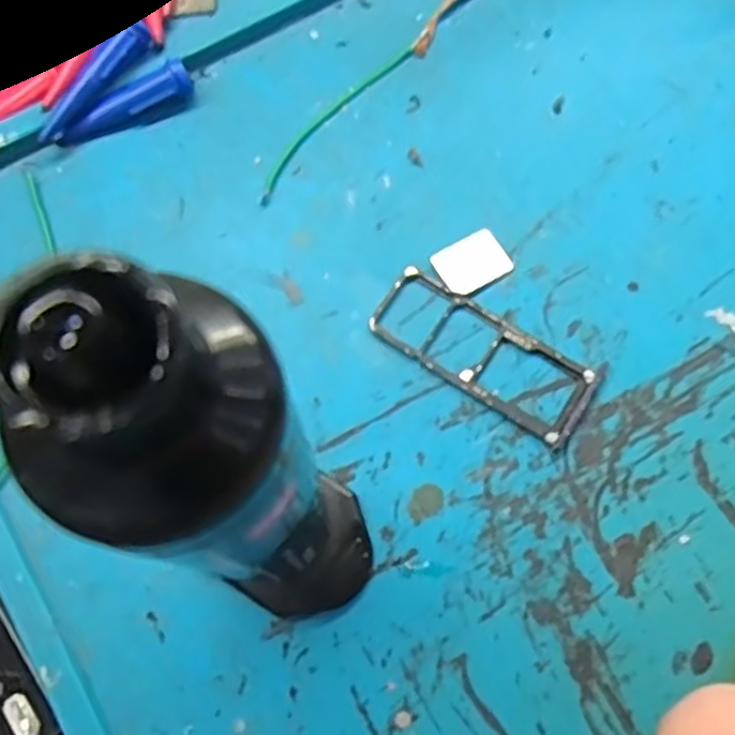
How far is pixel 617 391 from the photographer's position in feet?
0.431

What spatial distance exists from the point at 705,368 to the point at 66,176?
118 millimetres

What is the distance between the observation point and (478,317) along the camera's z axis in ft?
0.441

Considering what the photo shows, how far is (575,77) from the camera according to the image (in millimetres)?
150

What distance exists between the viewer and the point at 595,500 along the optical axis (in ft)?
0.413

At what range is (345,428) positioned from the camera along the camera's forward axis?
0.423 feet

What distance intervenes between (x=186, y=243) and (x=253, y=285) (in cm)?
1.4

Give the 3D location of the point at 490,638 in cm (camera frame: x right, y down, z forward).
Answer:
(1.9, 4.2, 11.9)

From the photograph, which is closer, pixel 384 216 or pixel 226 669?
pixel 226 669

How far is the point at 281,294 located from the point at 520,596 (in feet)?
0.211

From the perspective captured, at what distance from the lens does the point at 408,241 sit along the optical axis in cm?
13.9

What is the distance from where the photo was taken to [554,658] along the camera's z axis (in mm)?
119

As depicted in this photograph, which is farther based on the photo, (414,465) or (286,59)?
(286,59)

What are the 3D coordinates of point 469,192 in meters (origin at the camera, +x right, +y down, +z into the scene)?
(0.019, -0.032, 0.142)

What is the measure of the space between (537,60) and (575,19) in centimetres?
1.2

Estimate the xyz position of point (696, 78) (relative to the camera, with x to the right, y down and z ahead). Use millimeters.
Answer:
(63, -56, 149)

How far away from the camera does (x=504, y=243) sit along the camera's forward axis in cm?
13.9

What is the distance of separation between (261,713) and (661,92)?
13.1 cm

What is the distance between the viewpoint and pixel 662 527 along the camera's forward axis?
125mm

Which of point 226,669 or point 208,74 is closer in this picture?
point 226,669

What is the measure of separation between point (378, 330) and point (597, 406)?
0.128 feet
